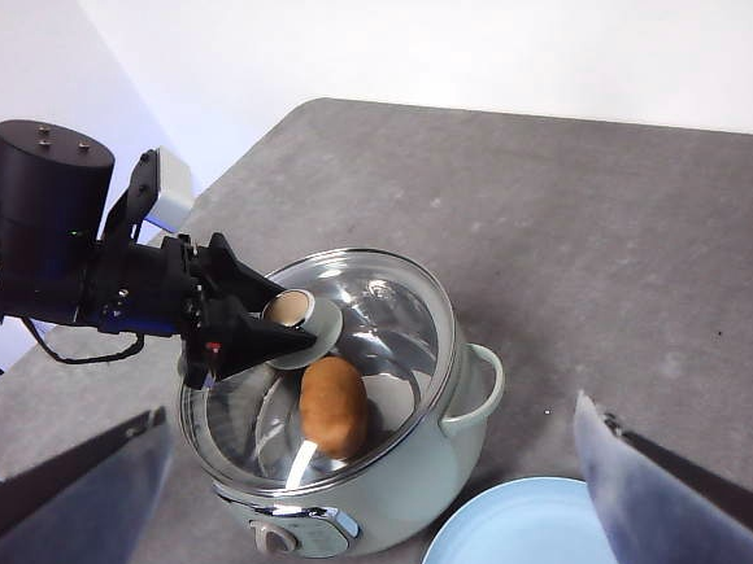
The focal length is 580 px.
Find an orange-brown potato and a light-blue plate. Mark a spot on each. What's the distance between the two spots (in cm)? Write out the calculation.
Orange-brown potato: at (334, 398), depth ≈ 48.0 cm
Light-blue plate: at (521, 554), depth ≈ 45.5 cm
Gap in the image plane ≈ 18.7 cm
Depth gap = 48.0 − 45.5 = 2.5 cm
Straight-line distance = √(gap in the image plane² + depth gap²) = √(18.7² + 2.5²) = 18.9 cm
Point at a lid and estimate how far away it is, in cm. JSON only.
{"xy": [242, 424], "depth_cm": 52.8}
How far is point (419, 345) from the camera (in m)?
0.539
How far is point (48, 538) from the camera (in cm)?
8.7
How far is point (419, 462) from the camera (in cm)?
42.5
